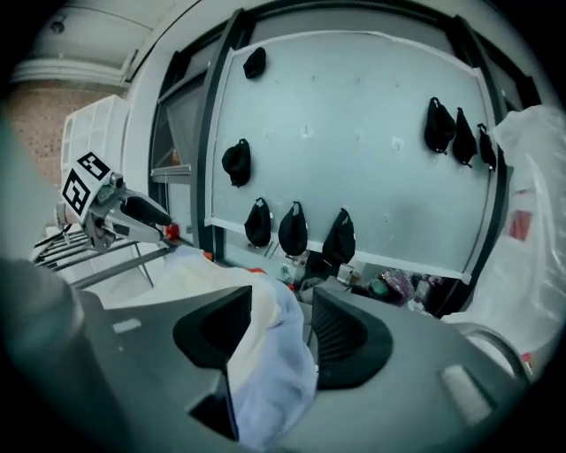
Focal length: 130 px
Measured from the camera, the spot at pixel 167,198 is 1244 mm away.
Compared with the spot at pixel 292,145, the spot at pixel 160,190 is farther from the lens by 583 mm.
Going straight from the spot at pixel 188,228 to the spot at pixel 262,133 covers 1201 mm.
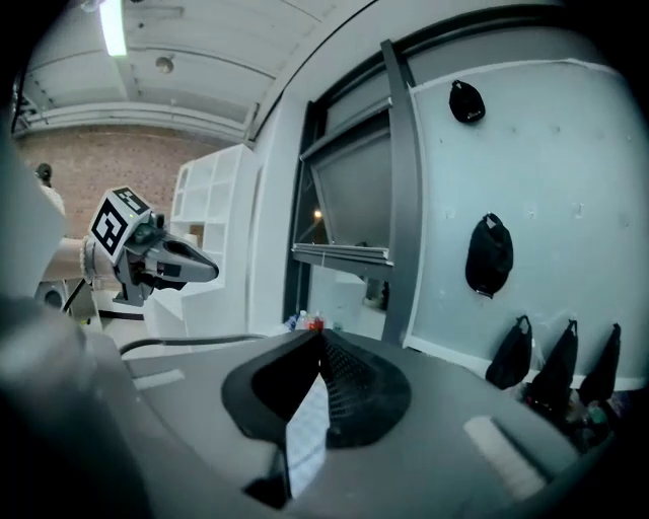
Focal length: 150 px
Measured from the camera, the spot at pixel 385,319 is 536 mm away.
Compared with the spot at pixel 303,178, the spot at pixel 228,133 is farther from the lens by 278 mm.
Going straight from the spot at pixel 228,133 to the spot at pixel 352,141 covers 1671 mm.
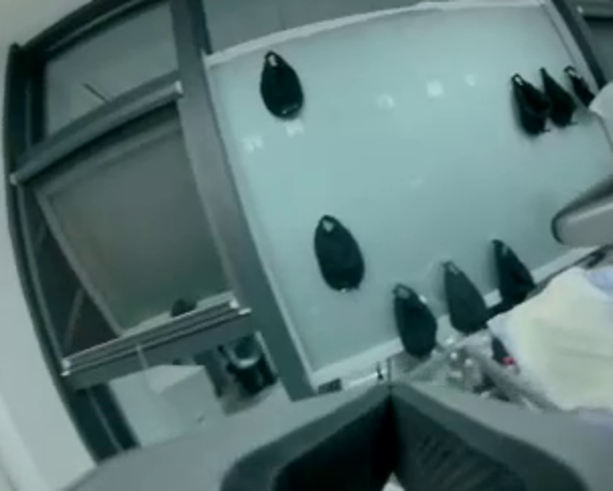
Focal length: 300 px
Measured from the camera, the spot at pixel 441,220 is 987 mm away.
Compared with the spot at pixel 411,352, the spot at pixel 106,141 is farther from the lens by 147 mm.
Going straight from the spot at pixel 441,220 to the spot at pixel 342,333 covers 525 mm.
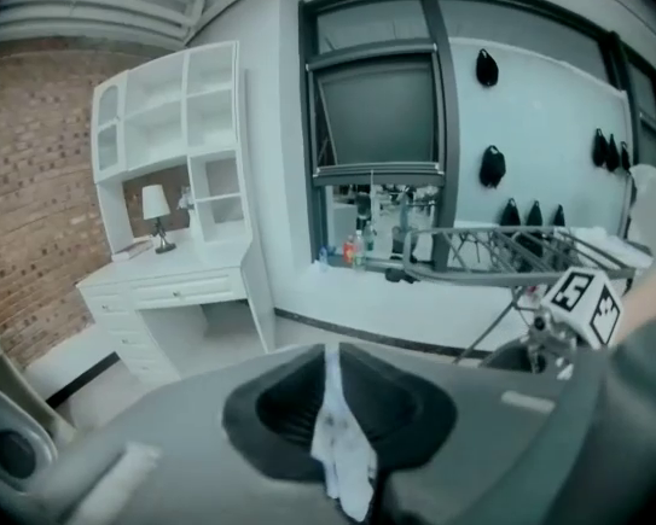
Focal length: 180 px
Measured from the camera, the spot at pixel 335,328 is 1257 mm away.
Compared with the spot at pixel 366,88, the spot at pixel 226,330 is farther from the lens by 361 mm.
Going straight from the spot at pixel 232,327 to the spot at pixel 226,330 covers 51 mm.
